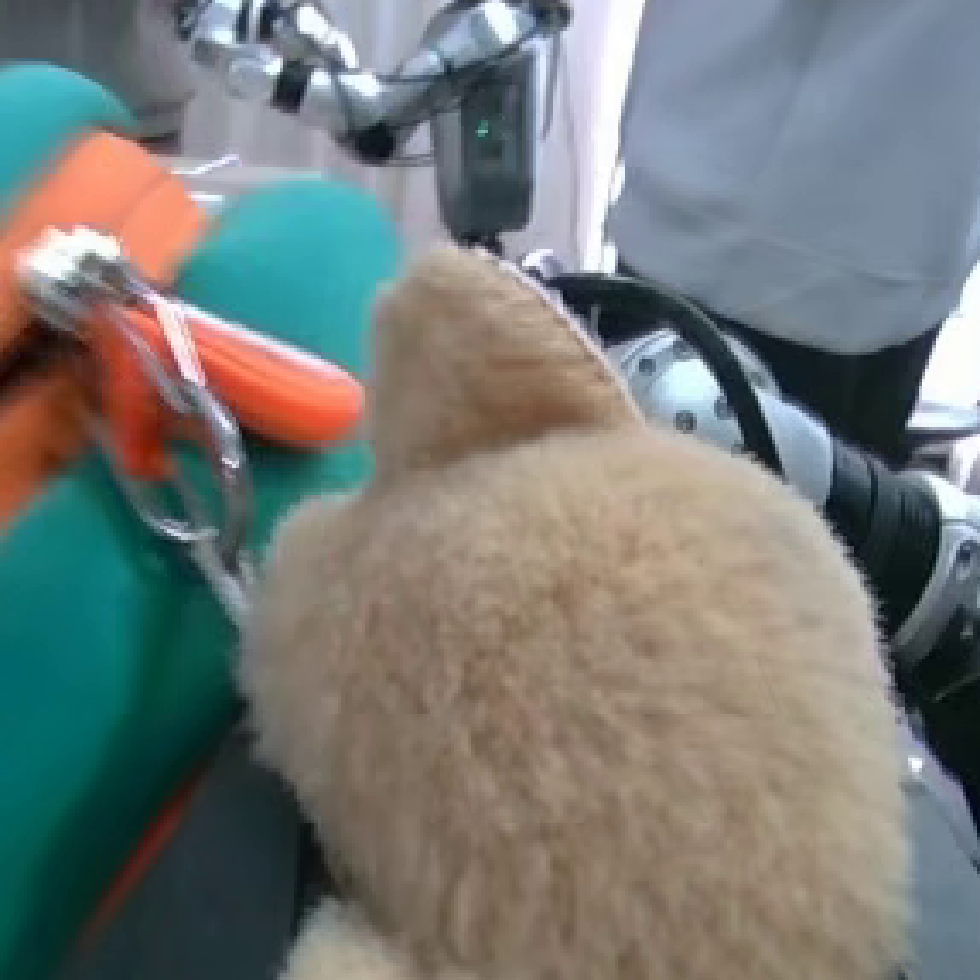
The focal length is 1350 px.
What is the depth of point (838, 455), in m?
0.32
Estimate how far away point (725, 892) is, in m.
0.06
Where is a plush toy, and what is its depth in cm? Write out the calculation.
Pixel: (565, 862)
Opposite edges: (328, 861), (909, 874)
Apparent size = √((909 - 328)² + (874 - 861)²) = 581 px
Physical size ≈ 2.8 cm
Depth = focal length · physical size / apparent size = 1350 · 2.8 / 581 = 6.5 cm
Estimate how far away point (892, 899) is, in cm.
6.5
